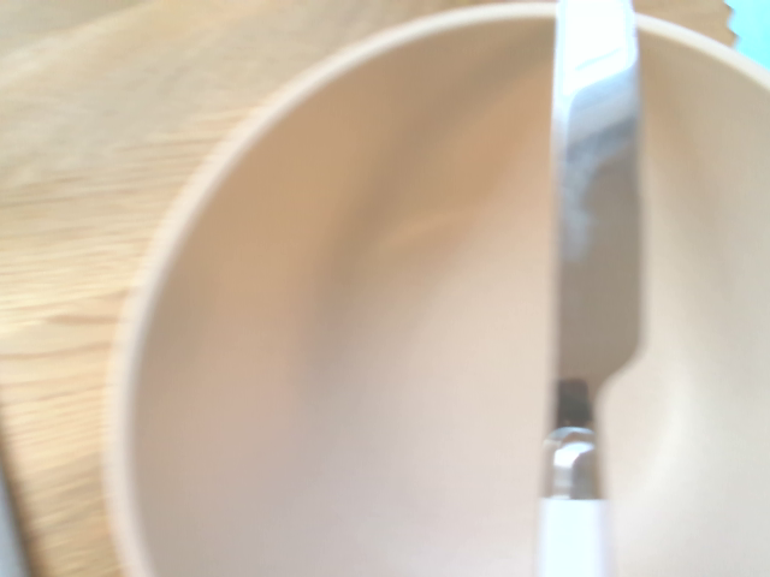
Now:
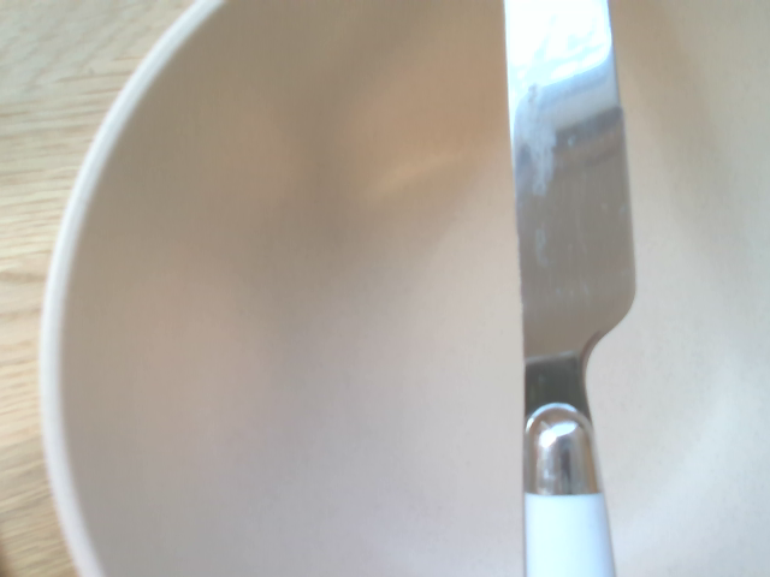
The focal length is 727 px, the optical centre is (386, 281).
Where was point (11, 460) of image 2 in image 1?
[57, 480]
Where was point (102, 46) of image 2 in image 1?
[155, 122]
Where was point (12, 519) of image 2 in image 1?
[55, 532]
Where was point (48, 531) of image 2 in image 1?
[86, 544]
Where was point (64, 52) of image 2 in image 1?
[122, 126]
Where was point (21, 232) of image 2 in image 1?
[77, 280]
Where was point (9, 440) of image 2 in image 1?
[56, 462]
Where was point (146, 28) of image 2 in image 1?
[193, 108]
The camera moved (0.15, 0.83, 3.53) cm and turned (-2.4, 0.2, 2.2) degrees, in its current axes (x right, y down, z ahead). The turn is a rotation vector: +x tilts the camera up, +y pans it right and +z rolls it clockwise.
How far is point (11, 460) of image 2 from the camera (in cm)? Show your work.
Same point in image 1: (57, 480)
Lens distortion: small
Corrected for the turn = (57, 480) rotated by (2.4, -0.2, -2.2) degrees = (65, 460)
Shift in x = 65 − 11 = 54 px
Pixels from centre = 65 − 386 = -321 px
Depth = (focal length × move right − pixels from centre × move ahead) / shift = (727 × 0.15 − (-321) × 3.53) / 54 = (109.05 − (-1133.13)) / 54 = 1242.18 / 54 = 23.0 cm
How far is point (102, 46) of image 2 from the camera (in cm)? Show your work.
Same point in image 1: (155, 122)
Lens distortion: small
Corrected for the turn = (155, 122) rotated by (2.4, -0.2, -2.2) degrees = (143, 99)
Shift in y = 99 − 46 = 53 px
Pixels from centre = 99 − 281 = -182 px
Depth = (focal length × move down − pixels from centre × move ahead) / shift = (727 × 0.83 − (-182) × 3.53) / 53 = (603.41 − (-642.46)) / 53 = 1245.87 / 53 = 23.5 cm
